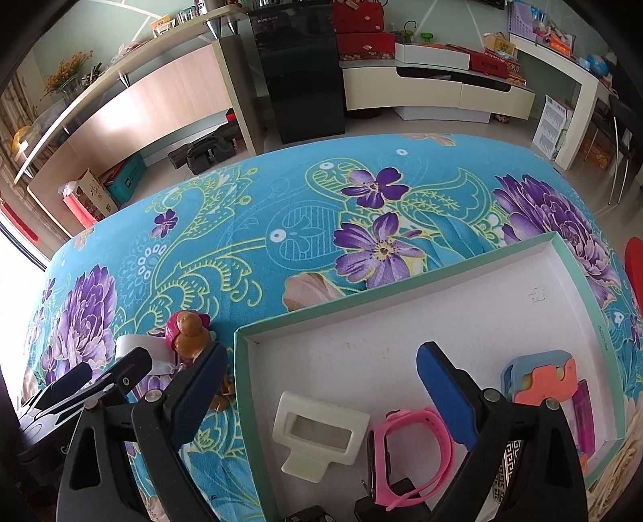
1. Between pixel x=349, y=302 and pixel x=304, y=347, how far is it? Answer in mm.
approximately 47mm
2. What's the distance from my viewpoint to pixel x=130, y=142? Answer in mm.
approximately 961mm
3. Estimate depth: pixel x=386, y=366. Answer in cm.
approximately 15.5cm
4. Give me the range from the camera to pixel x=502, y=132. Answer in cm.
approximately 104.3cm
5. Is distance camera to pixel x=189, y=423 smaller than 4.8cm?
no
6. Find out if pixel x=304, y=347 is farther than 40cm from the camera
no
